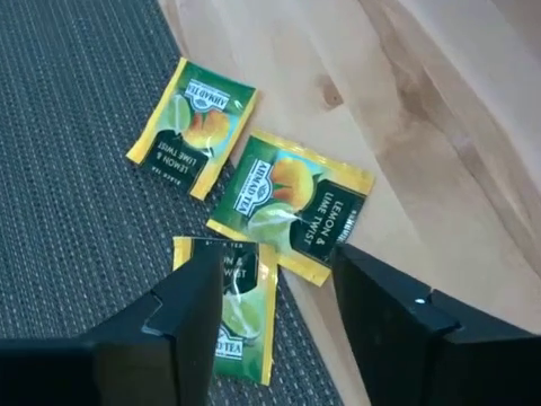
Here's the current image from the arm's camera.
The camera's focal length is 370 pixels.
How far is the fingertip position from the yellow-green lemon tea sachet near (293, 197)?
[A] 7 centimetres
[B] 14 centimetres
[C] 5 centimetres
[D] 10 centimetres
D
